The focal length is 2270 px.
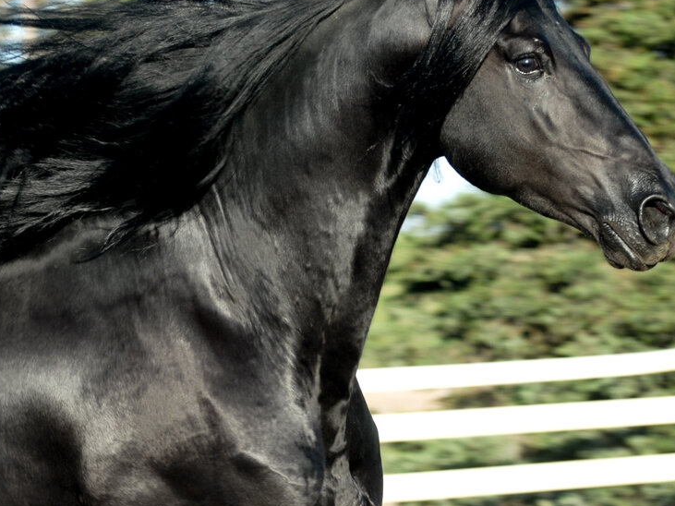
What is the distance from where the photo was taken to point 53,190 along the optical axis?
16.8 ft

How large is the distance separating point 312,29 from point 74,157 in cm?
63

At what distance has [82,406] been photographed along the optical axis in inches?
182

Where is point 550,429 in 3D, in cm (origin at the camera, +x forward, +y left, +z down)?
(1154, -108, 90)

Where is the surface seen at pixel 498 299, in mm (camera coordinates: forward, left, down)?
(12612, -892, 259)

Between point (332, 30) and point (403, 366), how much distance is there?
777 centimetres

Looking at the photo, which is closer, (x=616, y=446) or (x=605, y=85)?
(x=605, y=85)

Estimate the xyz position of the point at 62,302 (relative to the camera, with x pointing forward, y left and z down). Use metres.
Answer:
(4.84, 0.59, 0.11)

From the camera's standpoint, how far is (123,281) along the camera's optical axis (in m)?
4.82

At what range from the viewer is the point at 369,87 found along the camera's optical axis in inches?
190

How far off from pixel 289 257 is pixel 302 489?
0.60 meters

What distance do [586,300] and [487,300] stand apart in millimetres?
558

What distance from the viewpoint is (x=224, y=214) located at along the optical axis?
16.3 ft

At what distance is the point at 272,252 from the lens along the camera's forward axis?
4.91 meters

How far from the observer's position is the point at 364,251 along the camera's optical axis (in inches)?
191

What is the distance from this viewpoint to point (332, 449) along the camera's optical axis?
4.80 m

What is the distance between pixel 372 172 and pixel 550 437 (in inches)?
312

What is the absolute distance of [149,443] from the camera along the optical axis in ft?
14.9

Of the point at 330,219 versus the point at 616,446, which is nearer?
the point at 330,219

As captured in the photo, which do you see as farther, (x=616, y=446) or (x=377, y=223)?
(x=616, y=446)

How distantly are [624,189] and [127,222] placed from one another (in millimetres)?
1096
